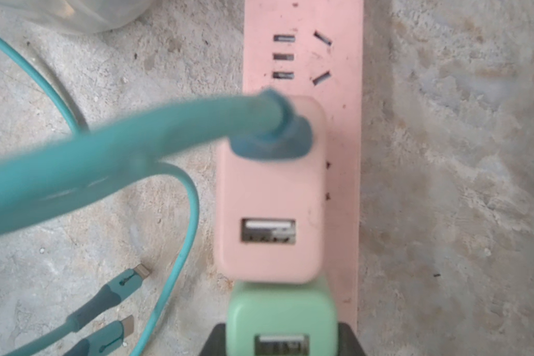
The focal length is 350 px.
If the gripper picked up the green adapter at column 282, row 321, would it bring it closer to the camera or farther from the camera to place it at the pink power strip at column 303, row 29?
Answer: farther
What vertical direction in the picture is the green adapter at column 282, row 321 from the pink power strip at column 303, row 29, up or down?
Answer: down
